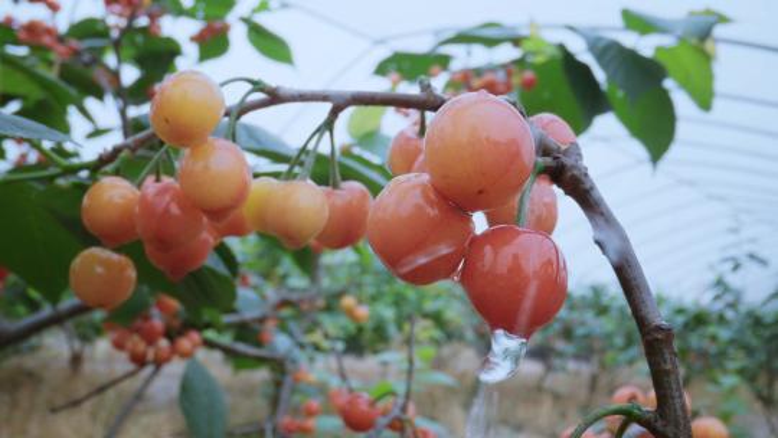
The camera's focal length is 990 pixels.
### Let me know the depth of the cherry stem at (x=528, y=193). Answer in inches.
About 7 inches.

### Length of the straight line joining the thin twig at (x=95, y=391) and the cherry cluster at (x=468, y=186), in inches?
My estimate is 14 inches.

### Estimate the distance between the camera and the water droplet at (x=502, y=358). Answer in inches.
The camera is 7 inches from the water droplet at (x=502, y=358).

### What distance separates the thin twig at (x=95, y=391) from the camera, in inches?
19 inches from the camera.

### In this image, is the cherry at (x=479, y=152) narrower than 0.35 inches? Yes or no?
No.

